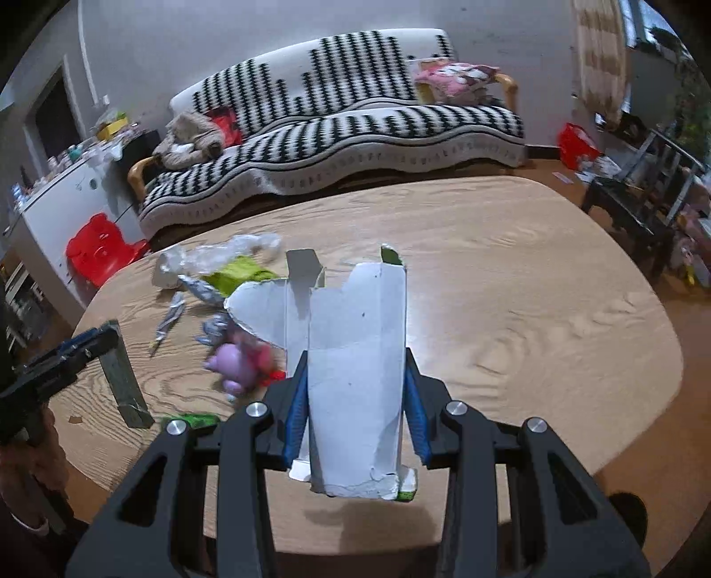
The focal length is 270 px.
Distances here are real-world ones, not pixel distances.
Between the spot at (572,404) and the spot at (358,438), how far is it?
227 millimeters
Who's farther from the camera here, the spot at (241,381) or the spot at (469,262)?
The spot at (469,262)
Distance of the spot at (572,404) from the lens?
179 millimeters
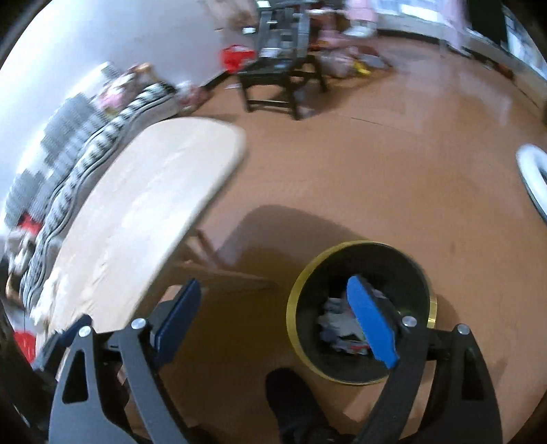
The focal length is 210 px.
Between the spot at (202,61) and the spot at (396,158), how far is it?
1964 millimeters
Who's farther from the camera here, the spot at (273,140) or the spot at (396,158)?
The spot at (273,140)
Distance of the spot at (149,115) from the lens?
859 millimeters
